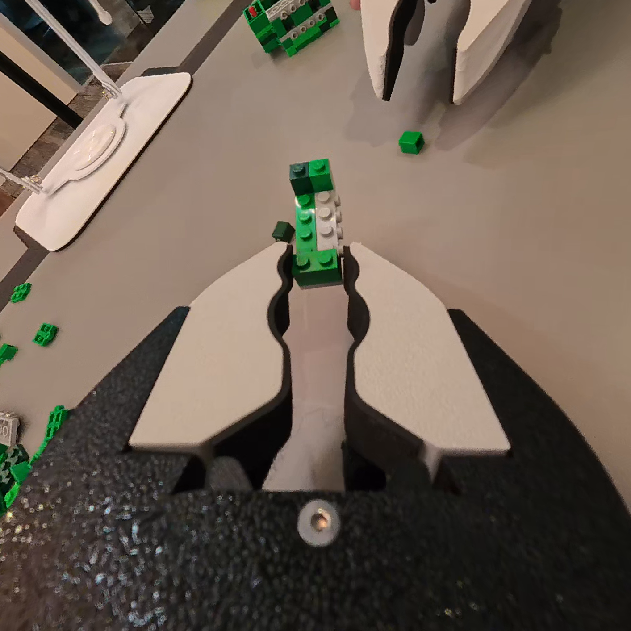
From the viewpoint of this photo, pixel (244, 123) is 268 mm away.
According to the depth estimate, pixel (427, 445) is 67 mm from the camera.
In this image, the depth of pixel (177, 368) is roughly 79 mm.
